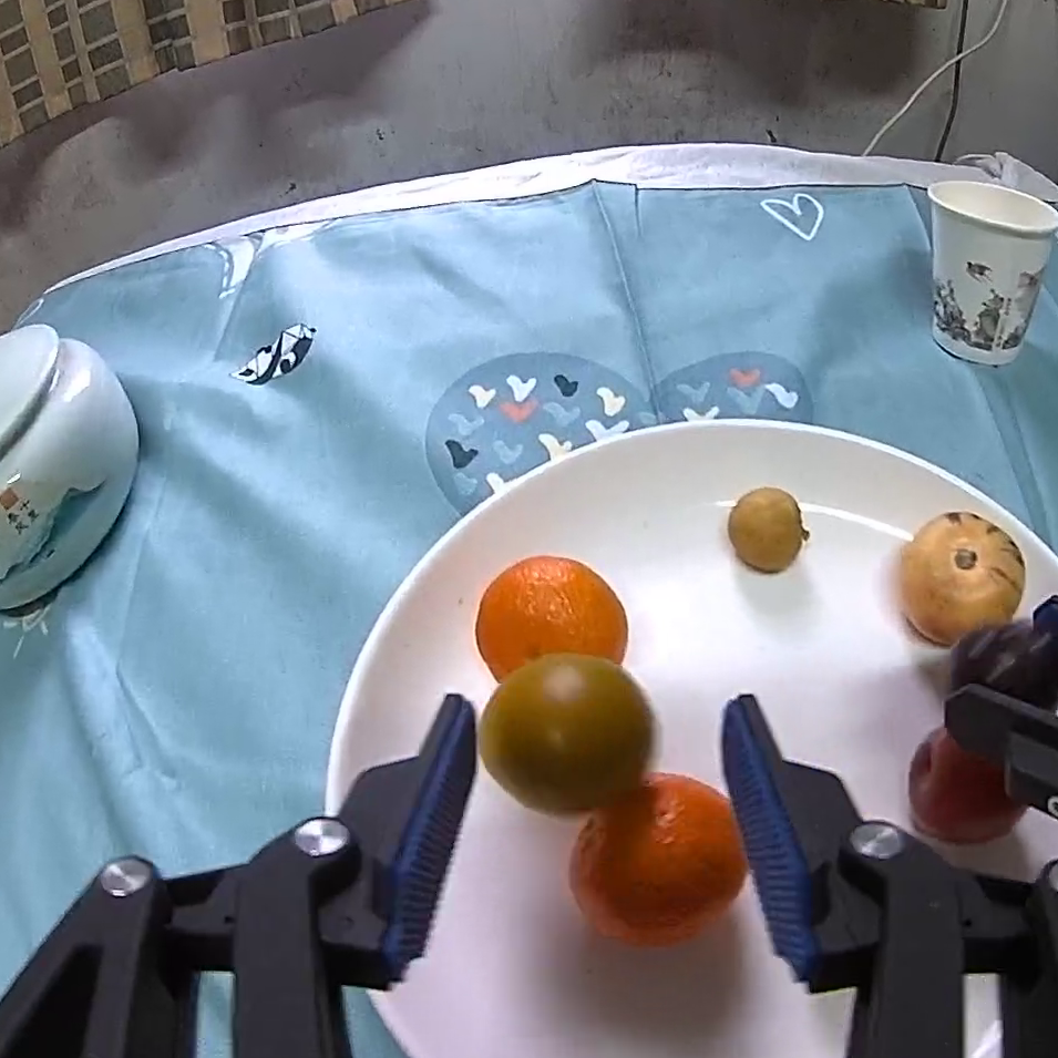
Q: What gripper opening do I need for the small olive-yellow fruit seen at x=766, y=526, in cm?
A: 2.6 centimeters
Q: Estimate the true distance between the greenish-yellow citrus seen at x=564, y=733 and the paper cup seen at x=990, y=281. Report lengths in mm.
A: 290 millimeters
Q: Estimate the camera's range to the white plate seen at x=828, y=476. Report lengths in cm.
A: 24.1 centimeters
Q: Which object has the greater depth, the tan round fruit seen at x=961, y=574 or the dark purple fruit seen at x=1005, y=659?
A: the tan round fruit
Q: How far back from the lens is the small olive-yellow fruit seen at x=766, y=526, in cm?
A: 22.6 centimeters
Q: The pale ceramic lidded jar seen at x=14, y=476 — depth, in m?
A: 0.197 meters
